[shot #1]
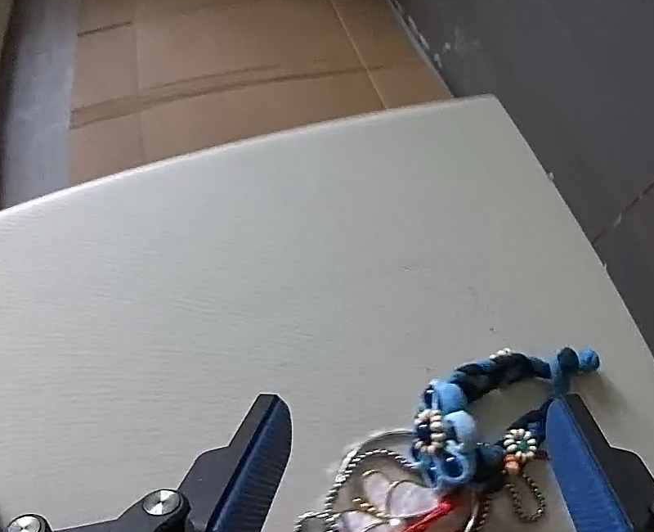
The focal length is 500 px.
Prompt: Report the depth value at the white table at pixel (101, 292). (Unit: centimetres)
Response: ~18.6 cm

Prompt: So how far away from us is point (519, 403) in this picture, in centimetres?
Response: ~18.2 cm

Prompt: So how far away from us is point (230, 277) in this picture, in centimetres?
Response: ~19.5 cm

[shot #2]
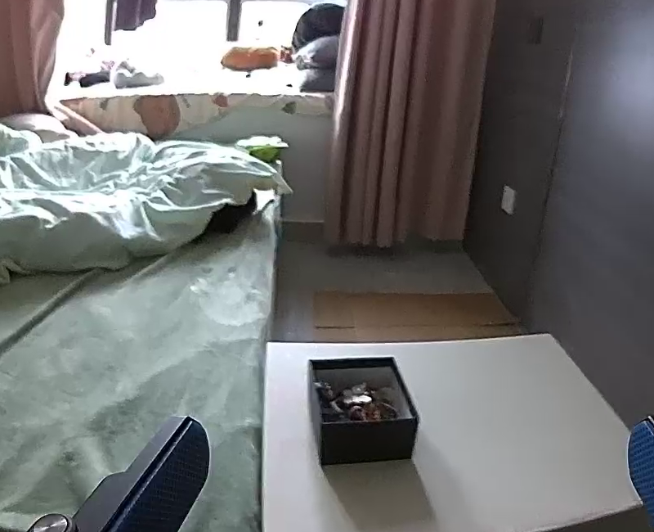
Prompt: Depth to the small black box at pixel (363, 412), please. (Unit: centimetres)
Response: ~52.6 cm

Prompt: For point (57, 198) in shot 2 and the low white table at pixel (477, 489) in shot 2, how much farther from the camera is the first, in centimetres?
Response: ~49.3 cm

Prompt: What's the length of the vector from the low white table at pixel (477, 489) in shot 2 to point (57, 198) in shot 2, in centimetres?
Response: ~94.8 cm

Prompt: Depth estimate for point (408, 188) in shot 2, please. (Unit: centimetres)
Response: ~199.0 cm

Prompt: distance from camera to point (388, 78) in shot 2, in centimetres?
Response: ~179.7 cm

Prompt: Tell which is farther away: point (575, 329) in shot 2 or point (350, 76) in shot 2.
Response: point (350, 76) in shot 2

